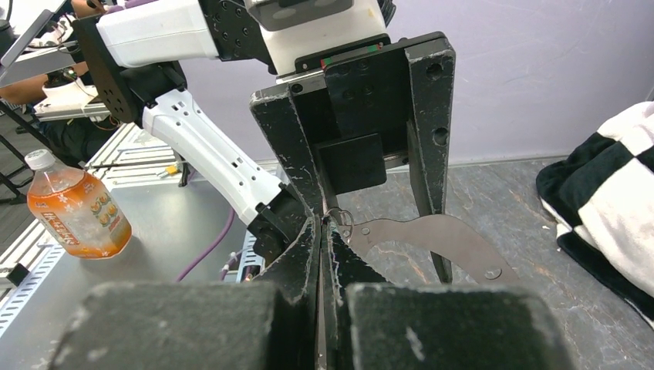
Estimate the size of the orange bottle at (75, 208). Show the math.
Actual span ≈ 19.9 cm
Opposite edges: (27, 155), (117, 253)
Span in pixels = √((117 - 27)² + (253 - 155)²) = 133 px
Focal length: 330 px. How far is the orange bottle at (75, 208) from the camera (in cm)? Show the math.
Distance = focal length × actual span / span in pixels = 330 × 19.9 / 133 = 49.4 cm
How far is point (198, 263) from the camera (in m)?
0.556
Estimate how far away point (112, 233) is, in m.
0.558
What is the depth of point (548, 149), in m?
0.767
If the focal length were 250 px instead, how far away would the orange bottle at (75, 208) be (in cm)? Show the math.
Distance = focal length × actual span / span in pixels = 250 × 19.9 / 133 = 37.4 cm
